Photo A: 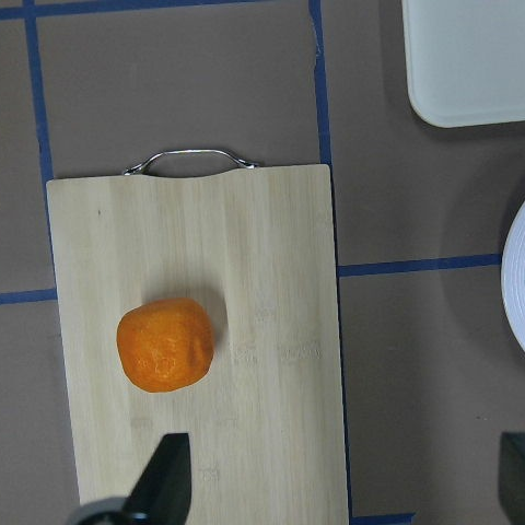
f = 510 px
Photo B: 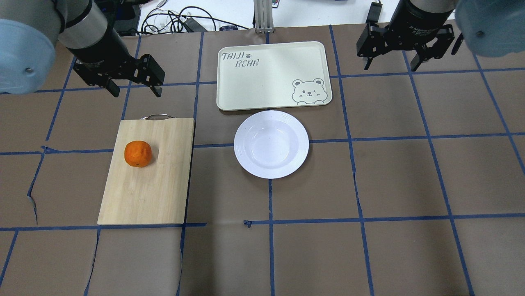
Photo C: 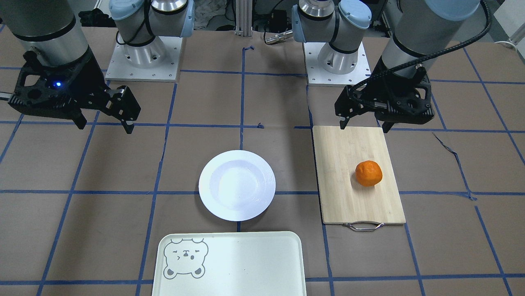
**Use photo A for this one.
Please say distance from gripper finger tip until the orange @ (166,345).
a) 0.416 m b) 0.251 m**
b

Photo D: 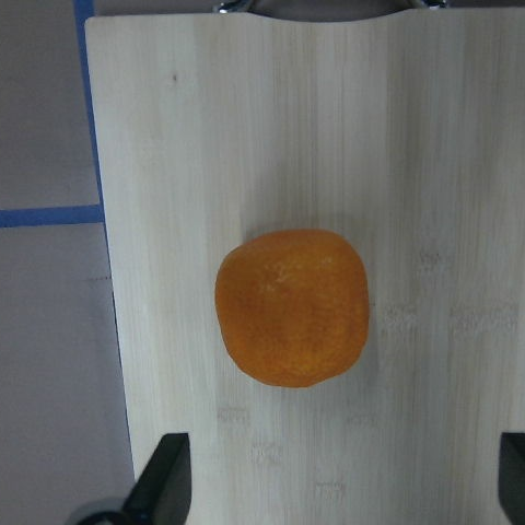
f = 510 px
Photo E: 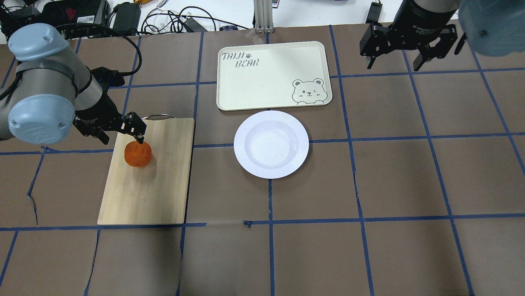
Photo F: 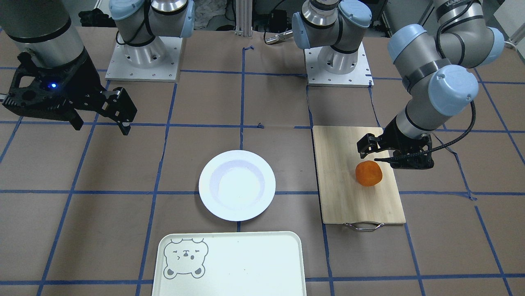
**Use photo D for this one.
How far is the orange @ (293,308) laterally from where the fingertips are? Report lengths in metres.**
Left: 0.016 m

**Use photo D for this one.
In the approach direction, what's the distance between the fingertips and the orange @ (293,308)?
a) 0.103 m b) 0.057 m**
b

